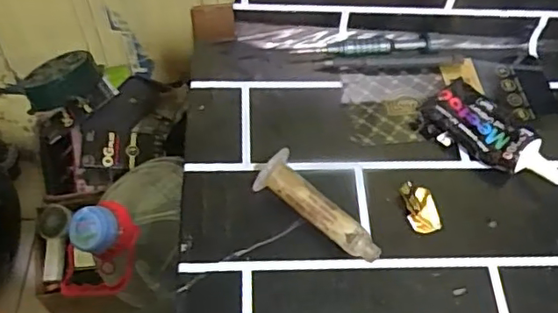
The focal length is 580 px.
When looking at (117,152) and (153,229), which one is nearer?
(153,229)

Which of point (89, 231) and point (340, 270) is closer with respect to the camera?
point (340, 270)

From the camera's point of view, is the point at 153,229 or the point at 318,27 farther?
the point at 153,229

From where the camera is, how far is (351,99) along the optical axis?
0.424 metres

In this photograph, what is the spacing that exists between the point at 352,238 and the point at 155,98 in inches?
36.23

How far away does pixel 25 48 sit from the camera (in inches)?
48.20

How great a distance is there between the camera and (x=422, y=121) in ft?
1.344

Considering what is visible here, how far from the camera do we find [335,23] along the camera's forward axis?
1.430 ft

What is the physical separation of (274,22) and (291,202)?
150 mm

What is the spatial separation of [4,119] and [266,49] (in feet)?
3.163

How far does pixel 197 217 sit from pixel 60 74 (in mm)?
925

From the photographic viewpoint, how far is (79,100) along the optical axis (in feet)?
3.804

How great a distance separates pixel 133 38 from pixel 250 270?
955 millimetres

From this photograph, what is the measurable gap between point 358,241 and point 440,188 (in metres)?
0.078

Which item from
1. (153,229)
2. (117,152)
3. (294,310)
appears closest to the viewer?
(294,310)

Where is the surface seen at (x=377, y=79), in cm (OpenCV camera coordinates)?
(7.4, -5.8, 43.4)

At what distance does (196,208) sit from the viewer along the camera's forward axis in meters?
0.373

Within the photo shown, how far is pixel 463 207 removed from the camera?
1.257ft

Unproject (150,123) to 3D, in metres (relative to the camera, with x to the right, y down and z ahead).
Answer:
(-0.260, -0.068, 1.173)

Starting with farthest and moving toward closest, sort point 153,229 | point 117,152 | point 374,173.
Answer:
1. point 117,152
2. point 153,229
3. point 374,173

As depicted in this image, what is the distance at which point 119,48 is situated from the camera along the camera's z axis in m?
1.225

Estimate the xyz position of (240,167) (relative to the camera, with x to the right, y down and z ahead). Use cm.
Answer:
(-2.6, 0.8, 38.9)

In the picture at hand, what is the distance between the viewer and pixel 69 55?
121.8 centimetres
